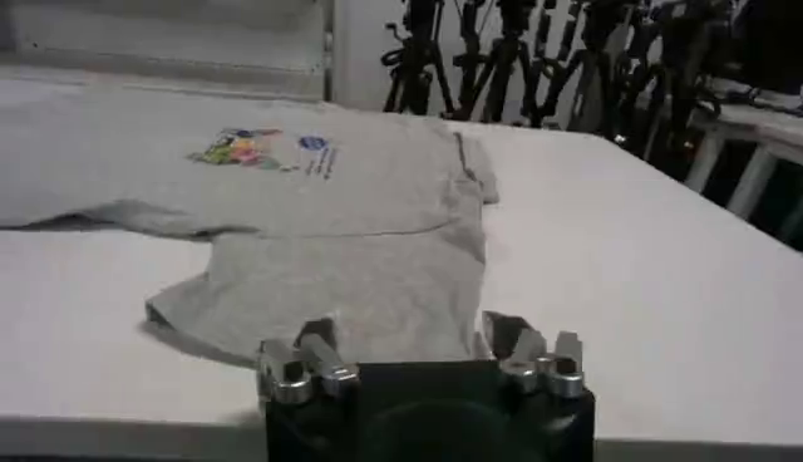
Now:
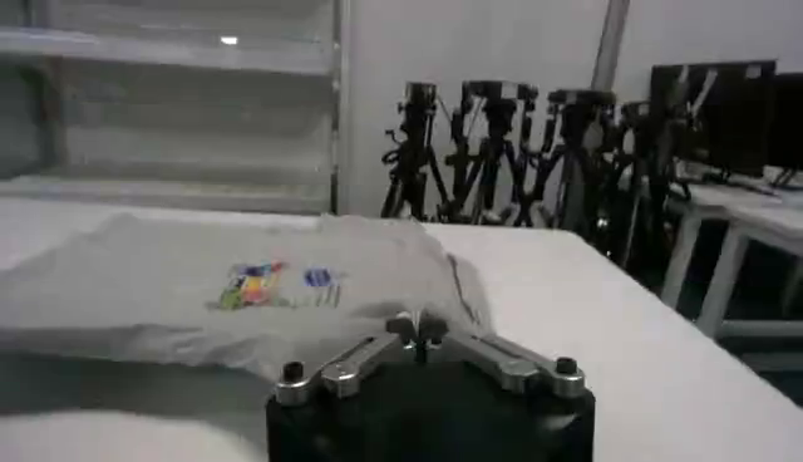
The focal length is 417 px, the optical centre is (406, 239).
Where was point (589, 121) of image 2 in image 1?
[615, 22]
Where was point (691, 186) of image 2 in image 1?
[719, 102]
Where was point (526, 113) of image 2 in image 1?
[545, 11]
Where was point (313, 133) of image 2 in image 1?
[305, 26]
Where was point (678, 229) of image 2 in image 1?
[697, 149]
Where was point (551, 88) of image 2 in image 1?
out of view
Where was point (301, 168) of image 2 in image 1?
[291, 68]
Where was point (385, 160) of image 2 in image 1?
[385, 60]
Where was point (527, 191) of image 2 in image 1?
[539, 104]
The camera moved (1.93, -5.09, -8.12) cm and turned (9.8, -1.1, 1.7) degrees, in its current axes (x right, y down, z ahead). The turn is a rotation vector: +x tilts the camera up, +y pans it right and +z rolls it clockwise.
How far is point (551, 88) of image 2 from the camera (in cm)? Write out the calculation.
Same point in image 1: out of view, so can't triangulate
Depth ≈ 175.7 cm
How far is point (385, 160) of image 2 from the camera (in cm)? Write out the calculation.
Same point in image 1: (385, 60)
Lens distortion: small
Without the rotation = (385, 60) rotated by (-9.8, 1.1, -1.7) degrees = (390, 140)
Shift in y = 140 - 160 = -20 px
Pixels from centre = 140 - 239 = -99 px
Depth = (focal length * move down - pixels from centre * move ahead) / shift = (417 * (-5.09) - (-99) * (-8.12)) / (-20) = (-2122.53 - 803.88) / (-20) = -2926.41 / (-20) = 146.3 cm
